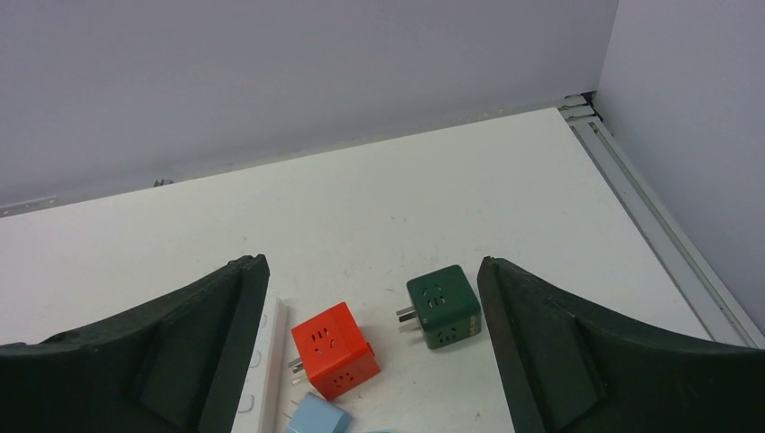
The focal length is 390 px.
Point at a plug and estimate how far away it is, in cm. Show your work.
Position in the image: (442, 313)
Edge pixels: (425, 275), (448, 343)
Span in pixels = sqrt((448 - 425)^2 + (343 - 275)^2) = 72 px
Physical span ≈ 7.0 cm
Depth = focal length * physical span / span in pixels = 390 * 7.0 / 72 = 37.9 cm
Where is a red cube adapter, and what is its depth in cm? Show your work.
Position in the image: (336, 360)
Edge pixels: (308, 319), (349, 389)
Span in pixels = sqrt((349 - 308)^2 + (389 - 319)^2) = 81 px
Physical span ≈ 7.7 cm
Depth = focal length * physical span / span in pixels = 390 * 7.7 / 81 = 37.1 cm
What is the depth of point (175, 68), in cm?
56.7
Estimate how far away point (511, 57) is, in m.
0.588
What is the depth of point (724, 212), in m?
0.405
